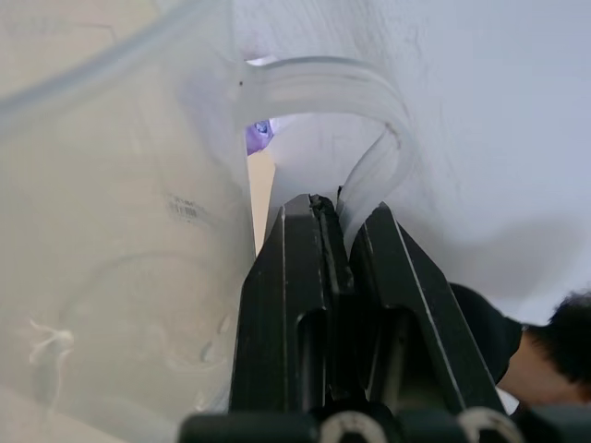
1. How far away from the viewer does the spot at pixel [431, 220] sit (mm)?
770 mm
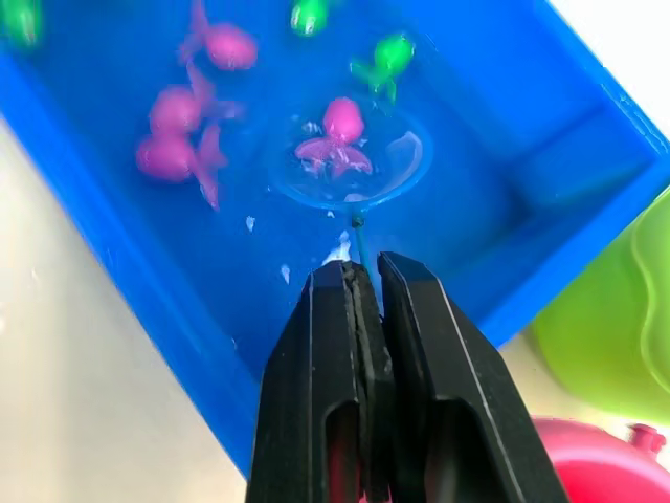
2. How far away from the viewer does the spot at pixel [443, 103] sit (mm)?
212 mm
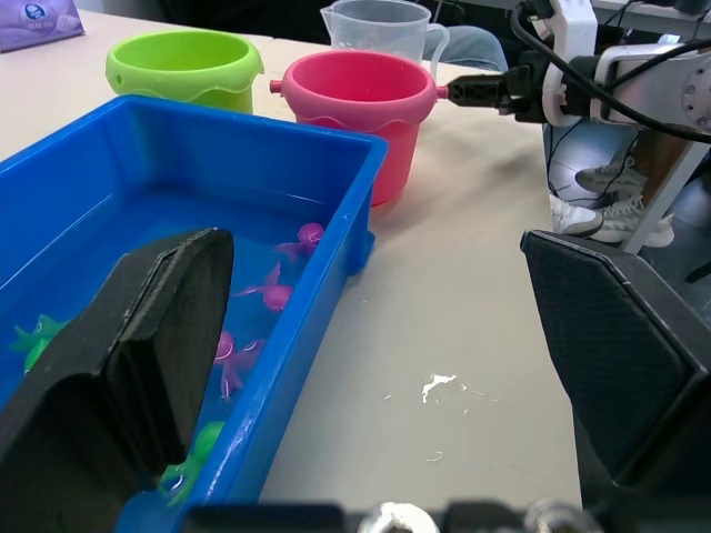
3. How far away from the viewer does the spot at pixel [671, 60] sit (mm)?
284 mm
